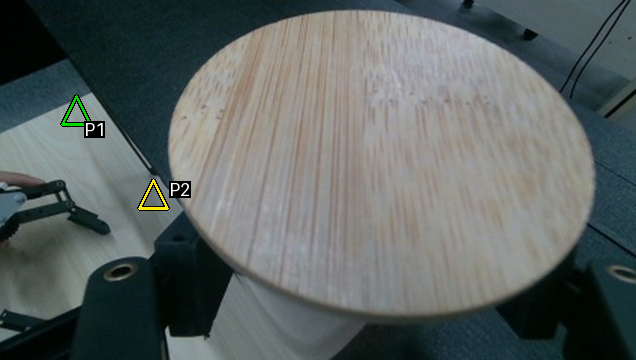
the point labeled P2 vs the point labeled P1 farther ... The point labeled P1.
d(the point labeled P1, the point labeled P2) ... 198 mm.
